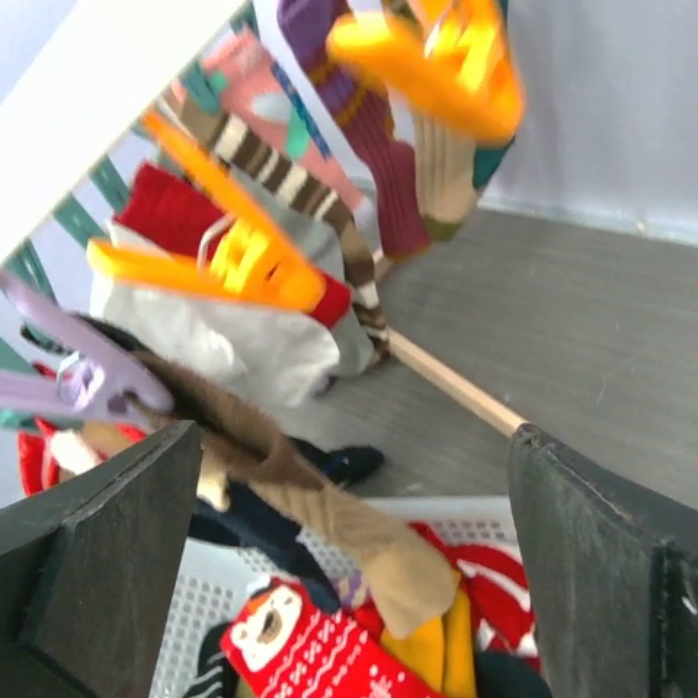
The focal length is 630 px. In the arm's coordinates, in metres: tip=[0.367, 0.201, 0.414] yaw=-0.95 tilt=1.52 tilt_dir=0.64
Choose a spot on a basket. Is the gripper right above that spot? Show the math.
Basket: pixel (470, 519)
Where the gripper would land: (572, 694)
Error right in the picture ≈ -0.037 m
Error up in the picture ≈ 0.099 m
Picture right, in the arm's axes = (cos(yaw), sin(yaw)) = (cos(-0.95), sin(-0.95)) = (0.582, -0.813)
Picture up, in the arm's axes = (-sin(yaw), cos(yaw)) = (0.813, 0.582)
Move = error right * picture right + error up * picture up = -0.037 * (0.582, -0.813) + 0.099 * (0.813, 0.582) = (0.059, 0.088) m
New position = tip + move = (0.367, 0.201) + (0.059, 0.088) = (0.426, 0.289) m
Distance to move = sqrt(0.059^2 + 0.088^2) = 0.106 m
Lined up (within 0.02 m)? 0.106 >= 0.02, so no
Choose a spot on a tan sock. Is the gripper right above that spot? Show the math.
Tan sock: pixel (448, 195)
Where the gripper would land: (572, 694)
Error right in the picture ≈ -0.009 m
Error up in the picture ≈ 0.358 m
Picture right, in the arm's axes = (cos(yaw), sin(yaw)) = (cos(-0.95), sin(-0.95)) = (0.582, -0.813)
Picture up, in the arm's axes = (-sin(yaw), cos(yaw)) = (0.813, 0.582)
Move = error right * picture right + error up * picture up = -0.009 * (0.582, -0.813) + 0.358 * (0.813, 0.582) = (0.286, 0.216) m
New position = tip + move = (0.367, 0.201) + (0.286, 0.216) = (0.653, 0.417) m
Distance to move = sqrt(0.286^2 + 0.216^2) = 0.358 m
Lined up (within 0.02 m)? 0.358 >= 0.02, so no
